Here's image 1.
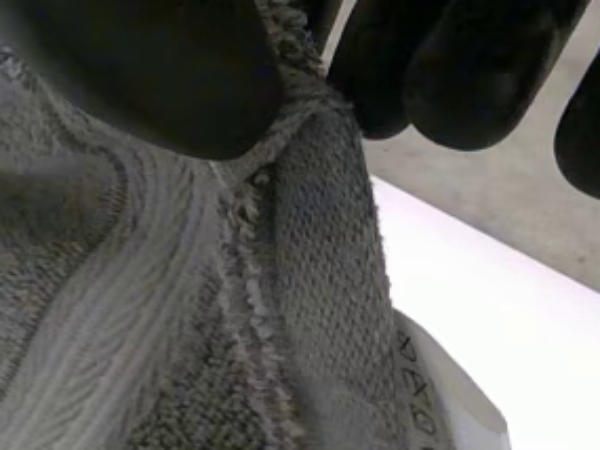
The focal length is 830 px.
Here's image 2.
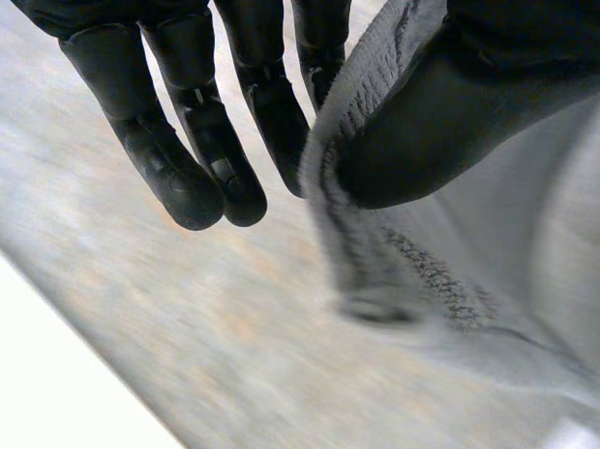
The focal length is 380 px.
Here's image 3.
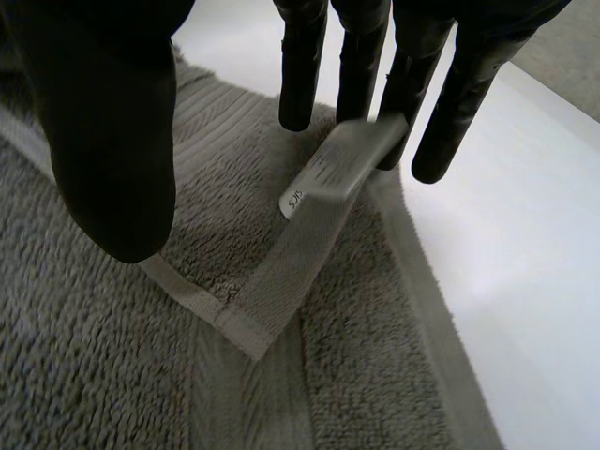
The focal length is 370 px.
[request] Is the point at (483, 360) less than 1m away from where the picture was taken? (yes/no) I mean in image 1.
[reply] Yes
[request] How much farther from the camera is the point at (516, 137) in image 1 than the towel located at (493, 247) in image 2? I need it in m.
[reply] 0.157m
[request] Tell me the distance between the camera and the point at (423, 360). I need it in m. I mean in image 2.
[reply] Approximately 0.506m
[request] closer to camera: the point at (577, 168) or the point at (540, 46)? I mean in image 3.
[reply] The point at (577, 168)
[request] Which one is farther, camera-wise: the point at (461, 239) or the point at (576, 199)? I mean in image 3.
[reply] The point at (576, 199)
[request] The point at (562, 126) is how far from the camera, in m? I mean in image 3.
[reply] Approximately 0.465m
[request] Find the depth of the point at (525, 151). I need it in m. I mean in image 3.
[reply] Approximately 0.378m
